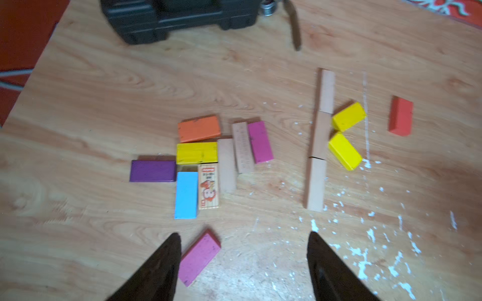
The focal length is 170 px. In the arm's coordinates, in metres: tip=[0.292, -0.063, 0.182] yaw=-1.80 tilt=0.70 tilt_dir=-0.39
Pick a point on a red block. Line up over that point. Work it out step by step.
Red block: pixel (402, 107)
Spot straight below the gripper: (229, 206)
Gap right in the picture ~ 0.311 m
Gap up in the picture ~ 0.159 m
Picture right, in the arm's axes = (cos(yaw), sin(yaw)) = (cos(-1.80), sin(-1.80)) = (-0.227, -0.974)
Picture up, in the arm's axes = (-sin(yaw), cos(yaw)) = (0.974, -0.227)
Move = gap right * picture right + gap up * picture up = 0.311 * (-0.227, -0.974) + 0.159 * (0.974, -0.227) = (0.084, -0.339) m
Target = tip + move = (0.292, -0.063) + (0.084, -0.339) = (0.376, -0.402) m
Length of the move = sqrt(0.084**2 + (-0.339)**2) = 0.349 m
Lined up to begin with (within 0.02 m)? 0.349 >= 0.02, so no
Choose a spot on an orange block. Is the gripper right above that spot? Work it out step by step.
Orange block: pixel (201, 129)
Spot straight below the gripper: (229, 206)
Gap right in the picture ~ -0.046 m
Gap up in the picture ~ 0.107 m
Picture right, in the arm's axes = (cos(yaw), sin(yaw)) = (cos(-1.80), sin(-1.80)) = (-0.227, -0.974)
Picture up, in the arm's axes = (-sin(yaw), cos(yaw)) = (0.974, -0.227)
Move = gap right * picture right + gap up * picture up = -0.046 * (-0.227, -0.974) + 0.107 * (0.974, -0.227) = (0.115, 0.021) m
Target = tip + move = (0.292, -0.063) + (0.115, 0.021) = (0.407, -0.042) m
Length of the move = sqrt(0.115**2 + 0.021**2) = 0.117 m
Lined up (within 0.02 m)? 0.117 >= 0.02, so no
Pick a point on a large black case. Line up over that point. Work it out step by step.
Large black case: pixel (143, 20)
Spot straight below the gripper: (229, 206)
Gap right in the picture ~ -0.128 m
Gap up in the picture ~ 0.239 m
Picture right, in the arm's axes = (cos(yaw), sin(yaw)) = (cos(-1.80), sin(-1.80)) = (-0.227, -0.974)
Picture up, in the arm's axes = (-sin(yaw), cos(yaw)) = (0.974, -0.227)
Move = gap right * picture right + gap up * picture up = -0.128 * (-0.227, -0.974) + 0.239 * (0.974, -0.227) = (0.262, 0.070) m
Target = tip + move = (0.292, -0.063) + (0.262, 0.070) = (0.554, 0.007) m
Length of the move = sqrt(0.262**2 + 0.070**2) = 0.271 m
Lined up to begin with (within 0.02 m)? 0.271 >= 0.02, so no
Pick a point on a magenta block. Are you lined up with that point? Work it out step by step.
Magenta block: pixel (258, 134)
Spot straight below the gripper: (229, 206)
Gap right in the picture ~ 0.043 m
Gap up in the picture ~ 0.102 m
Picture right, in the arm's axes = (cos(yaw), sin(yaw)) = (cos(-1.80), sin(-1.80)) = (-0.227, -0.974)
Picture up, in the arm's axes = (-sin(yaw), cos(yaw)) = (0.974, -0.227)
Move = gap right * picture right + gap up * picture up = 0.043 * (-0.227, -0.974) + 0.102 * (0.974, -0.227) = (0.090, -0.065) m
Target = tip + move = (0.292, -0.063) + (0.090, -0.065) = (0.382, -0.128) m
Length of the move = sqrt(0.090**2 + (-0.065)**2) = 0.111 m
Lined up (within 0.02 m)? 0.111 >= 0.02, so no
